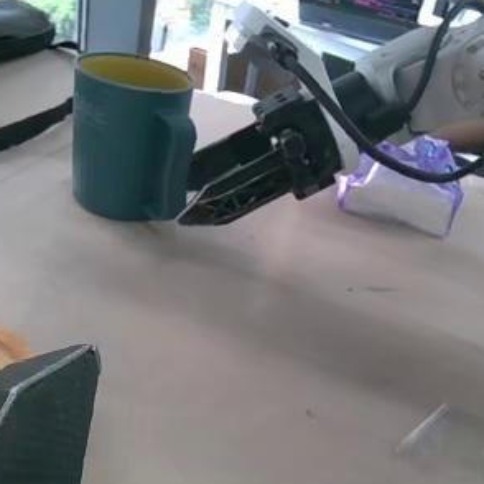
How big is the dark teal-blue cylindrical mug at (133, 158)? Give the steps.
Physical size: about 11.2 cm
Edges: (132, 220), (136, 57)
Size in pixels = sqrt((136 - 132)^2 + (220 - 57)^2) = 163 px
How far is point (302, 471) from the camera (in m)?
0.30
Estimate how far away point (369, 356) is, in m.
0.39
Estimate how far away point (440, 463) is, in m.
0.33
